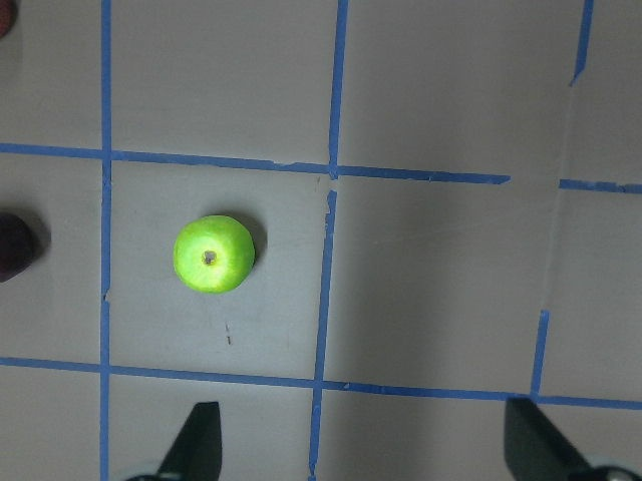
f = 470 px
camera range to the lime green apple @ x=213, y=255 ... 43 centimetres
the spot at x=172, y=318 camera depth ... 51 centimetres
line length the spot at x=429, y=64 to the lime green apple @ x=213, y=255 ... 29 centimetres
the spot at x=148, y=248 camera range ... 50 centimetres
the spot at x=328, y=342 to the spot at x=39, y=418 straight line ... 34 centimetres
